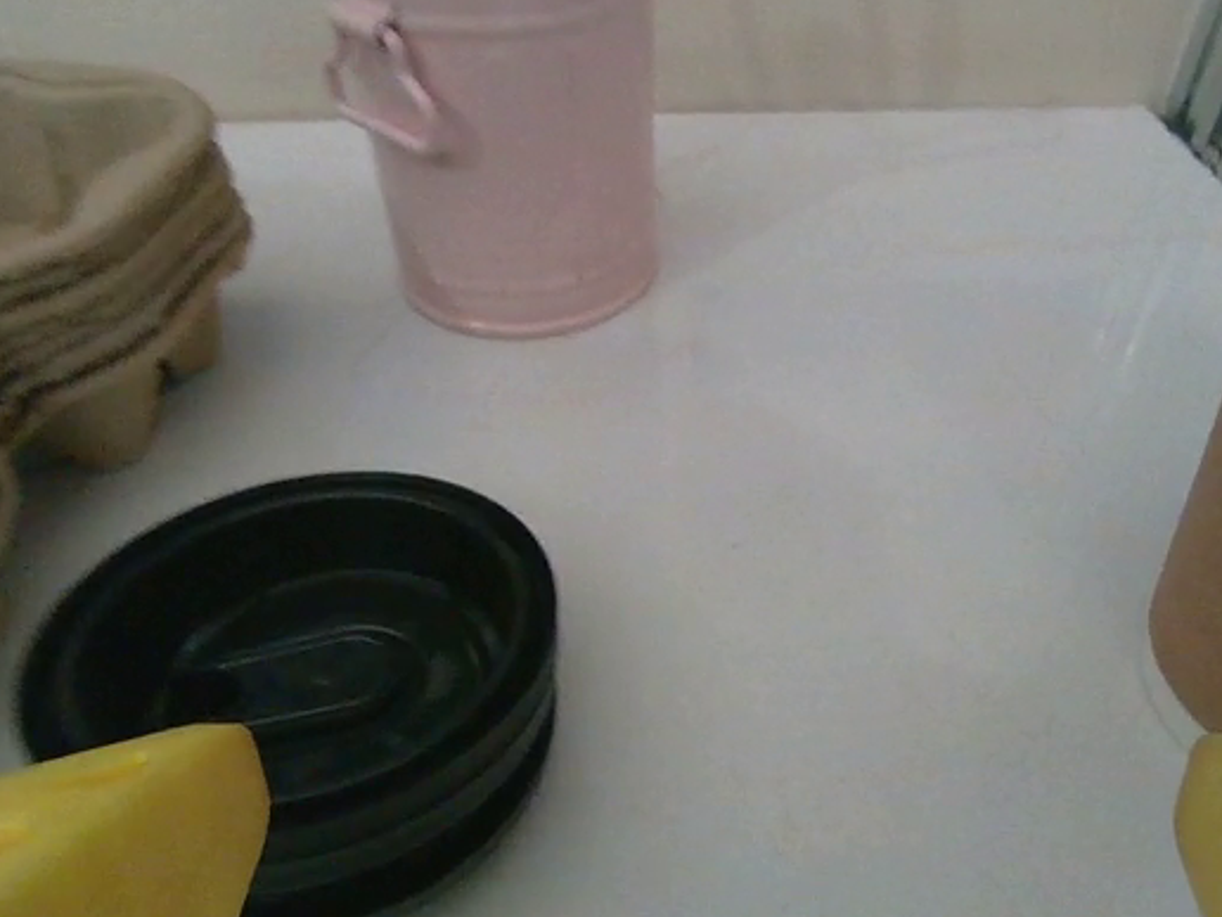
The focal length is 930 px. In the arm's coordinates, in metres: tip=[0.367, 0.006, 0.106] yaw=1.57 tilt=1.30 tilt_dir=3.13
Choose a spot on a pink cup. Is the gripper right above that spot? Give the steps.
Pink cup: at (496, 79)
Going straight down, the gripper lands: below the image
Error right in the image ≈ -0.059 m
Error up in the image ≈ 0.201 m
Image right, in the arm's axes = (cos(yaw), sin(yaw)) = (cos(1.57), sin(1.57)) = (0.001, 1.000)
Image up, in the arm's axes = (-sin(yaw), cos(yaw)) = (-1.000, 0.001)
Move = error right × image right + error up × image up = -0.059 × (0.001, 1.000) + 0.201 × (-1.000, 0.001) = (-0.201, -0.059) m
Goal = tip + move = (0.367, 0.006) + (-0.201, -0.059) = (0.166, -0.053) m
Distance to move = √((-0.201)² + (-0.059)²) = 0.209 m
Lined up (within 0.02 m)? 0.209 ≥ 0.02, so no
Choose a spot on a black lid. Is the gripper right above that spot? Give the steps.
Black lid: at (365, 617)
Going straight down, the gripper lands: below the image
Error right in the image ≈ -0.073 m
Error up in the image ≈ 0.074 m
Image right, in the arm's axes = (cos(yaw), sin(yaw)) = (cos(1.57), sin(1.57)) = (0.001, 1.000)
Image up, in the arm's axes = (-sin(yaw), cos(yaw)) = (-1.000, 0.001)
Move = error right × image right + error up × image up = -0.073 × (0.001, 1.000) + 0.074 × (-1.000, 0.001) = (-0.074, -0.073) m
Goal = tip + move = (0.367, 0.006) + (-0.074, -0.073) = (0.293, -0.067) m
Distance to move = √((-0.074)² + (-0.073)²) = 0.104 m
Lined up (within 0.02 m)? 0.104 ≥ 0.02, so no
